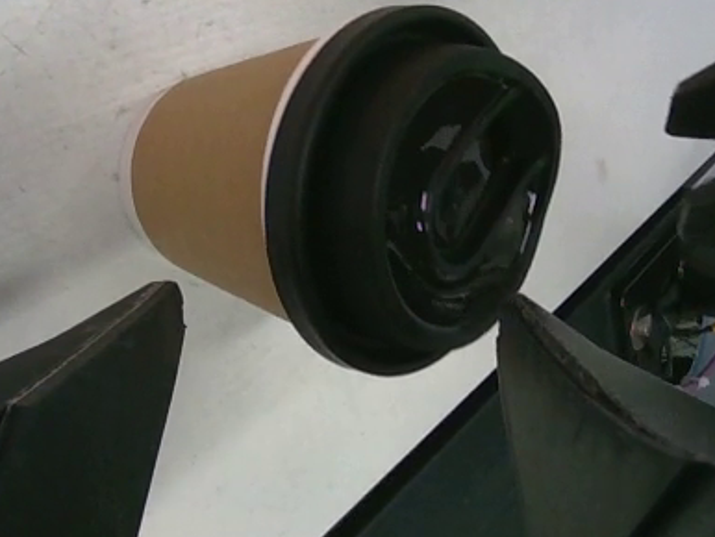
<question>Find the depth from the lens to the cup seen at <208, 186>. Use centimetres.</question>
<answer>16.9</answer>
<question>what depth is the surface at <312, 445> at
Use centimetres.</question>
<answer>29.8</answer>
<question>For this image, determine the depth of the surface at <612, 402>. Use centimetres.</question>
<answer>8.8</answer>
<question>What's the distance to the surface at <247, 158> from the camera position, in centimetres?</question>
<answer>15.4</answer>
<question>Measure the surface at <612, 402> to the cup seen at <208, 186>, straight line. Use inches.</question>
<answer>4.3</answer>
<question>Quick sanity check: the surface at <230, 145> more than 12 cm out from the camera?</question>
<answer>Yes</answer>
